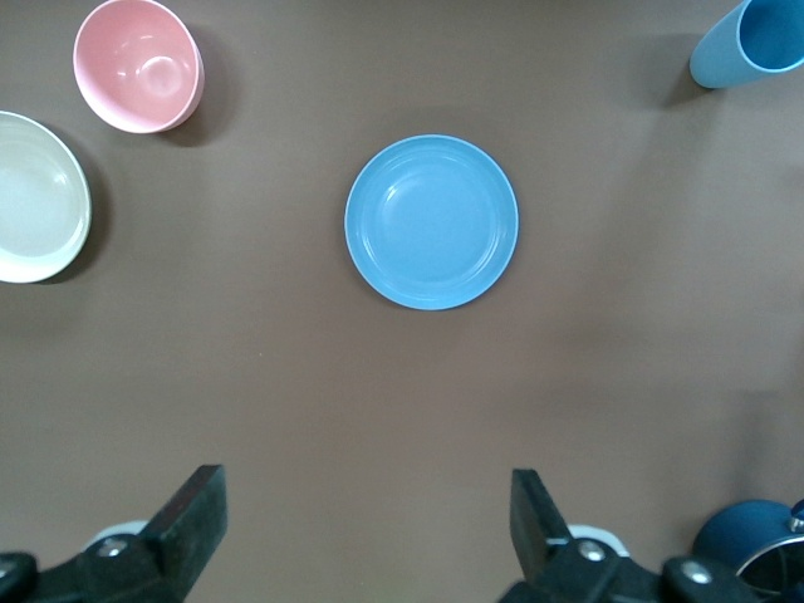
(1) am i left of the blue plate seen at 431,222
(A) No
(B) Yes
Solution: B
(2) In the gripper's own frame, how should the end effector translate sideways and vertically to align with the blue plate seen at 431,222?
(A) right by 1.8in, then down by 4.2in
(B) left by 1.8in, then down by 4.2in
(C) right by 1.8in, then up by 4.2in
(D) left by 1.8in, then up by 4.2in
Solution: C
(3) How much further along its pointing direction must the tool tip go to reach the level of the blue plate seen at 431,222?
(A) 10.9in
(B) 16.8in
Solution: B
